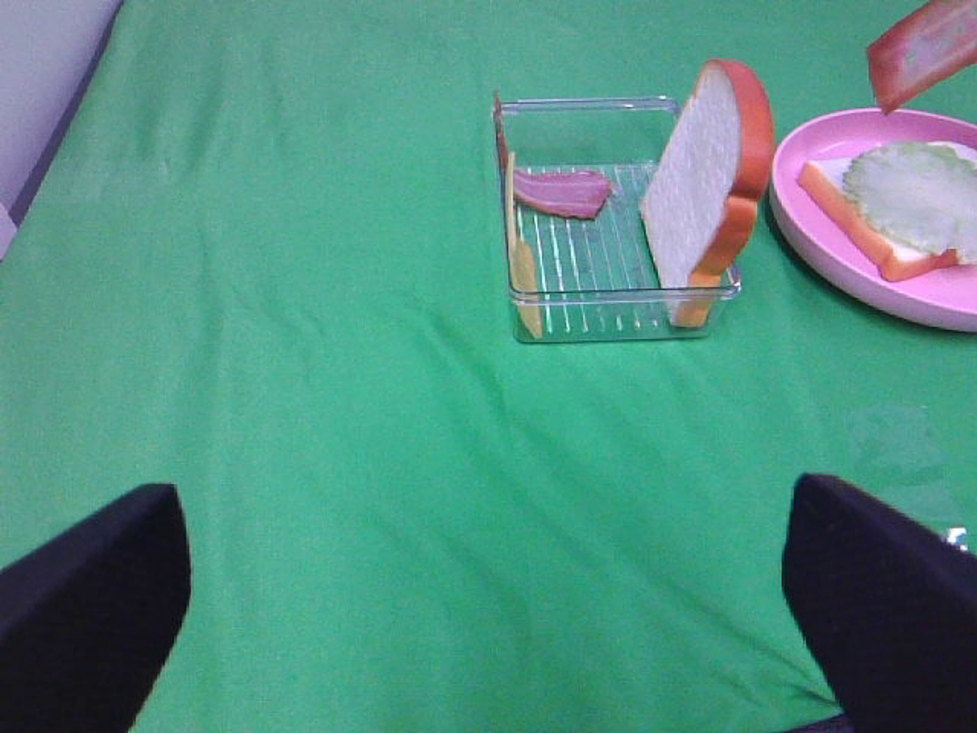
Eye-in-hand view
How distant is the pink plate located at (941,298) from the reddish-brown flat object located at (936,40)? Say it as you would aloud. Sixteen centimetres
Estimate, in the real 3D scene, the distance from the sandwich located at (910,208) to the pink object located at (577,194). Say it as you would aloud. Twenty-two centimetres
